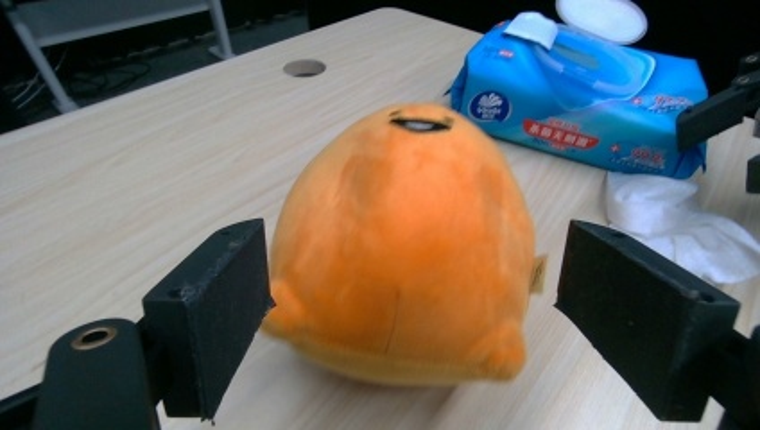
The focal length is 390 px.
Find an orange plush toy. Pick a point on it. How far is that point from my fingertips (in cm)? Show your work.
Where the fingertips would meet: at (412, 241), depth ≈ 11.4 cm
Orange plush toy: at (404, 237), depth ≈ 14.1 cm
Forward = object depth − fingertip depth = 14.1 − 11.4 = 2.7 cm
Right of the fingertips ≈ -0.1 cm
Down from the fingertips ≈ 0.1 cm
Straight-line distance = √(forward² + right² + down²) = √(2.7² + (-0.1)² + 0.1²) = 2.7 cm
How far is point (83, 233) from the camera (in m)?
0.26
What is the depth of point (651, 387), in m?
0.07
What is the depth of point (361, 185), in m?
0.16
